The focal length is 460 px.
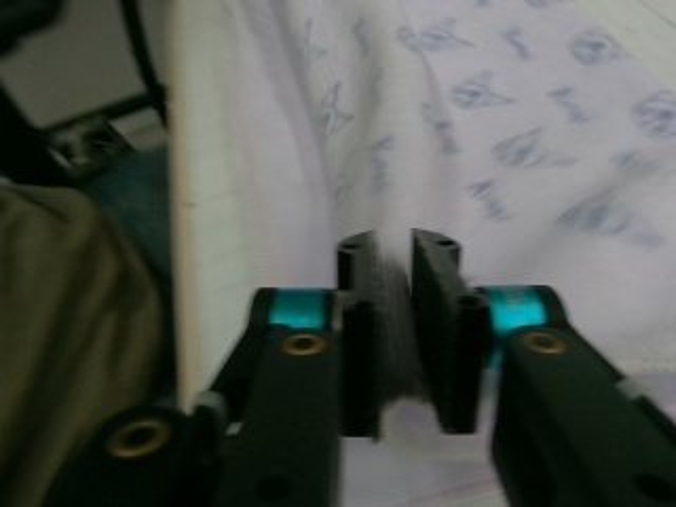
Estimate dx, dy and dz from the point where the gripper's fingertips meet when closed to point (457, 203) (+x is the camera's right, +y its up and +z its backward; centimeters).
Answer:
(4.0, 2.8, -8.3)

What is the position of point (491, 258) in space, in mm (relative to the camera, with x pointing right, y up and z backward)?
(60, -2, -177)

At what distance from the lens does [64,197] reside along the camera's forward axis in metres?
0.388

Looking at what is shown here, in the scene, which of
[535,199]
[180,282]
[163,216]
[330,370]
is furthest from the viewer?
[163,216]

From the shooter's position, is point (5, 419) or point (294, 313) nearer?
point (294, 313)

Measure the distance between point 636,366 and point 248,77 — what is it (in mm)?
266

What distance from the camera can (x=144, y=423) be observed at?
5.5cm

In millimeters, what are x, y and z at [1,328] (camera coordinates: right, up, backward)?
(-197, -44, -271)

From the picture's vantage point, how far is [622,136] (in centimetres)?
20.0

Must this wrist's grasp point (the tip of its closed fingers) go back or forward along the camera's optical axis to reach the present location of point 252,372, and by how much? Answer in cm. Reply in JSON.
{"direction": "back", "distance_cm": 4.2}

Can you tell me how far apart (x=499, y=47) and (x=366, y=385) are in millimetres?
235

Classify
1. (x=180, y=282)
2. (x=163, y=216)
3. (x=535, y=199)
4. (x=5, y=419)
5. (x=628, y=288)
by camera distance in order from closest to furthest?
1. (x=628, y=288)
2. (x=535, y=199)
3. (x=180, y=282)
4. (x=5, y=419)
5. (x=163, y=216)

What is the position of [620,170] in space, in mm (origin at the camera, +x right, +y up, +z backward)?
(118, 35, -189)

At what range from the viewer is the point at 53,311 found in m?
0.292

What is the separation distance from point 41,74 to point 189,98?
1.730 metres

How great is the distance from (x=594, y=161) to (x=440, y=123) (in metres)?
0.072

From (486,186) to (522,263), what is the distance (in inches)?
1.67

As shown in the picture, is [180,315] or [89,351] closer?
[180,315]

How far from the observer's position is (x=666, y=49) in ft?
0.729

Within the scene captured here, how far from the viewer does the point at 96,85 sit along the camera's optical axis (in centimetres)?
150.9

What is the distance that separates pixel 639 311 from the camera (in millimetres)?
143

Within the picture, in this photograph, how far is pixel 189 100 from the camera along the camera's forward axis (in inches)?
11.81

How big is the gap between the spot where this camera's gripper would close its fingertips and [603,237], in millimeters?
103

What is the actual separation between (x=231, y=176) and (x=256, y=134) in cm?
3.2

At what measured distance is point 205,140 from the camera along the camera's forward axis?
273 mm

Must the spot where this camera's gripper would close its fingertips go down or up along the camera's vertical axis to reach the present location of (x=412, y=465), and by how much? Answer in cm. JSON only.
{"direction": "down", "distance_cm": 5.6}

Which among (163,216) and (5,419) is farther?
(163,216)
